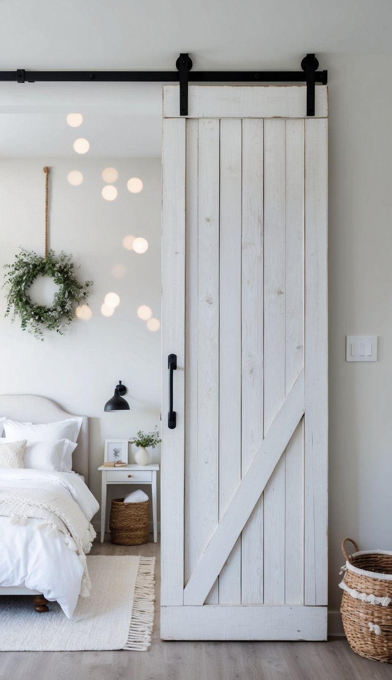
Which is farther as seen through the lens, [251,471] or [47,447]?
[47,447]

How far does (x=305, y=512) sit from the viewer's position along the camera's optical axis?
2.51 meters

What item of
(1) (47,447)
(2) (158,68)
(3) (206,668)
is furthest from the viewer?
(1) (47,447)

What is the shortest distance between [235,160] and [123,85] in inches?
28.2

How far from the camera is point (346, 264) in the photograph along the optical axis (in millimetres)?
2643

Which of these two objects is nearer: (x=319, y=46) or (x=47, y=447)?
(x=319, y=46)

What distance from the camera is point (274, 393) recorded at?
2535 mm

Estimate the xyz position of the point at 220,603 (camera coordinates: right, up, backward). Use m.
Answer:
(0.11, -1.15, -2.50)

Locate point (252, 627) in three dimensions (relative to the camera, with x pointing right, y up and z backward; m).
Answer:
(0.25, -1.24, -2.48)

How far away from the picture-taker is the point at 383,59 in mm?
2645

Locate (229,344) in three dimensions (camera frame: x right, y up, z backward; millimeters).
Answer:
(150, -18, -2541)

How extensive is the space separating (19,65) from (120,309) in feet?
6.96

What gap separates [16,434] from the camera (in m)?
4.17

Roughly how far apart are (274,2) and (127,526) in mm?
3342

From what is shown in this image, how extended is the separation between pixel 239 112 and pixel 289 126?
0.23 meters

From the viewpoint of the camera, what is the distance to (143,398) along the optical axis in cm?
450

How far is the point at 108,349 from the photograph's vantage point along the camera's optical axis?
4508 millimetres

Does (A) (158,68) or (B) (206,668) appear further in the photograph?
(A) (158,68)

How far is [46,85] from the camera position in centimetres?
281

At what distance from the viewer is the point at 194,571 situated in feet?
8.21

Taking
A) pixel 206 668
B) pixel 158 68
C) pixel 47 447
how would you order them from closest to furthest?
pixel 206 668, pixel 158 68, pixel 47 447

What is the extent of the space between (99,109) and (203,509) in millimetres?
2388

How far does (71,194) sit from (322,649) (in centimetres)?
357
